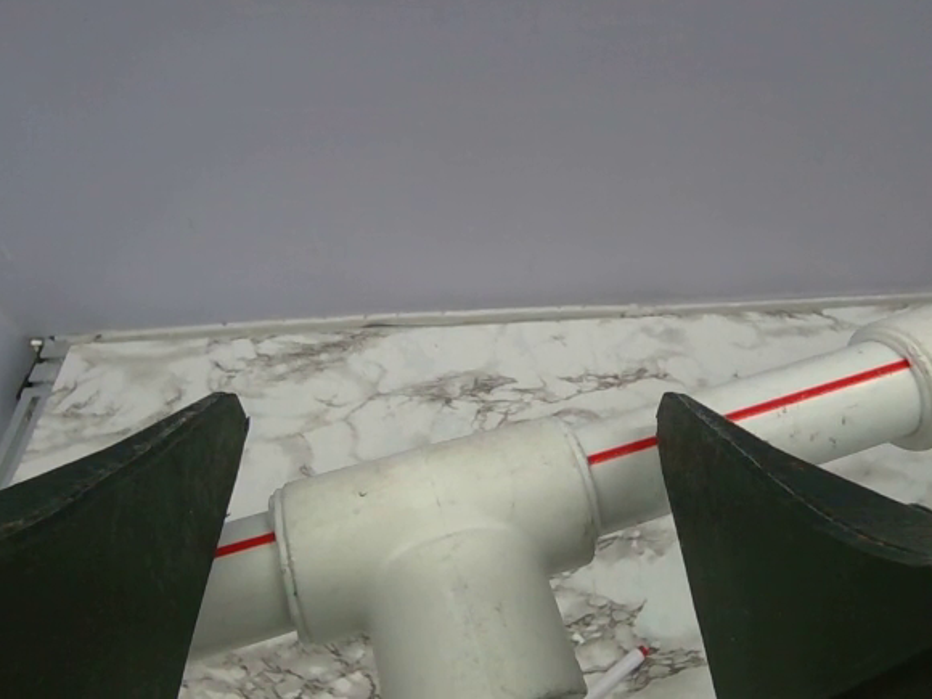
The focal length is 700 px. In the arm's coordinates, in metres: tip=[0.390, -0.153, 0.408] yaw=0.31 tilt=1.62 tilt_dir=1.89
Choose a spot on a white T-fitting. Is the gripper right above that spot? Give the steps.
White T-fitting: at (437, 545)
Going straight down, the gripper lands at: (449, 429)
Gap right in the image ≈ -0.002 m
Gap up in the image ≈ -0.029 m
Image right, in the arm's axes = (cos(yaw), sin(yaw)) = (cos(0.31), sin(0.31)) = (0.952, 0.305)
Image up, in the arm's axes = (-sin(yaw), cos(yaw)) = (-0.305, 0.952)
Move = gap right * image right + gap up * image up = -0.002 * (0.952, 0.305) + (-0.029) * (-0.305, 0.952) = (0.007, -0.028) m
Goal = tip + move = (0.390, -0.153) + (0.007, -0.028) = (0.397, -0.181) m
Length of the move = sqrt(0.007^2 + (-0.028)^2) = 0.029 m
Lined up (within 0.02 m)? 0.029 >= 0.02, so no
